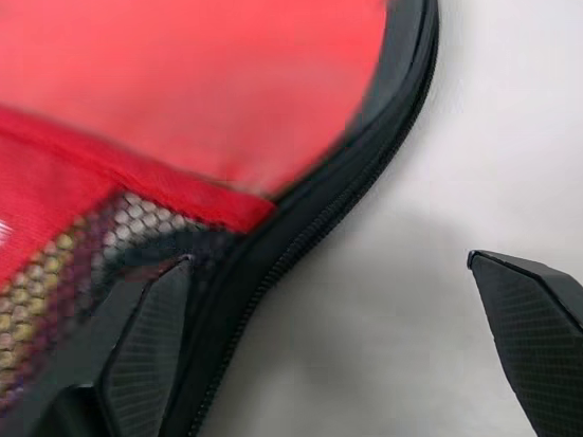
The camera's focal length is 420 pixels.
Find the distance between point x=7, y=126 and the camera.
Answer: About 5.3 in from the camera.
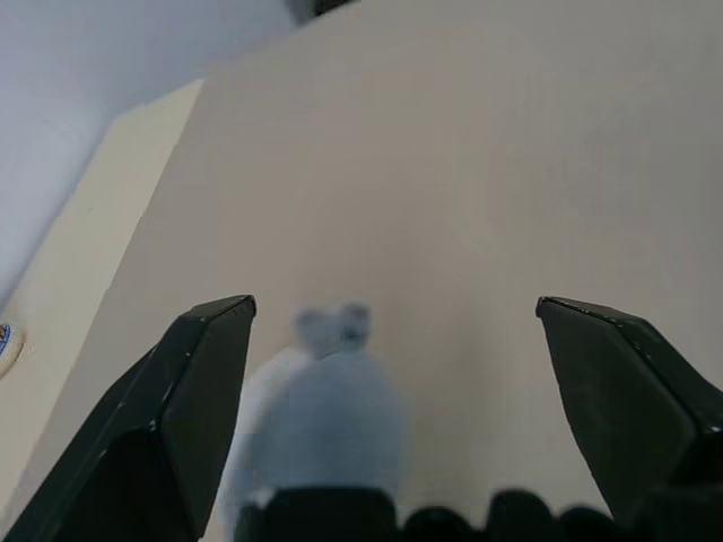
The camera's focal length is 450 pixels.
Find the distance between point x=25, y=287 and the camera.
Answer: About 22.2 in from the camera.
